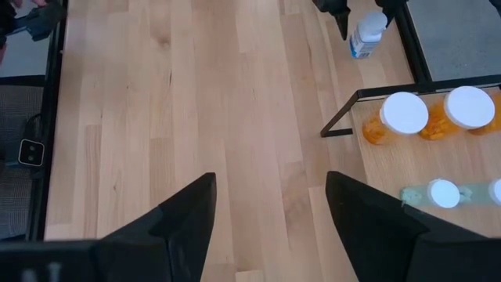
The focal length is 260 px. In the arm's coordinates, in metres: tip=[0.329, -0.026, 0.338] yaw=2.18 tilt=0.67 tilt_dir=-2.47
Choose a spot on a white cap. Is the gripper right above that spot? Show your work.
White cap: pixel (470, 110)
Going straight down, the gripper lands at: (267, 213)
Error right in the picture ~ 0.204 m
Error up in the picture ~ 0.092 m
Picture right, in the arm's axes = (cos(yaw), sin(yaw)) = (cos(2.18), sin(2.18)) = (-0.572, 0.820)
Picture up, in the arm's axes = (-sin(yaw), cos(yaw)) = (-0.820, -0.572)
Move = error right * picture right + error up * picture up = 0.204 * (-0.572, 0.820) + 0.092 * (-0.820, -0.572) = (-0.192, 0.115) m
Target = tip + move = (0.329, -0.026) + (-0.192, 0.115) = (0.137, 0.089) m
Distance to move = sqrt((-0.192)**2 + 0.115**2) = 0.224 m
Lined up (within 0.02 m)? 0.224 >= 0.02, so no
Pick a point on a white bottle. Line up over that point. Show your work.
White bottle: pixel (365, 36)
Going straight down, the gripper lands at: (267, 213)
Error right in the picture ~ 0.182 m
Error up in the picture ~ 0.303 m
Picture right, in the arm's axes = (cos(yaw), sin(yaw)) = (cos(2.18), sin(2.18)) = (-0.572, 0.820)
Picture up, in the arm's axes = (-sin(yaw), cos(yaw)) = (-0.820, -0.572)
Move = error right * picture right + error up * picture up = 0.182 * (-0.572, 0.820) + 0.303 * (-0.820, -0.572) = (-0.353, -0.024) m
Target = tip + move = (0.329, -0.026) + (-0.353, -0.024) = (-0.024, -0.050) m
Distance to move = sqrt((-0.353)**2 + (-0.024)**2) = 0.354 m
Lined up before the move (within 0.02 m)? 0.354 >= 0.02, so no
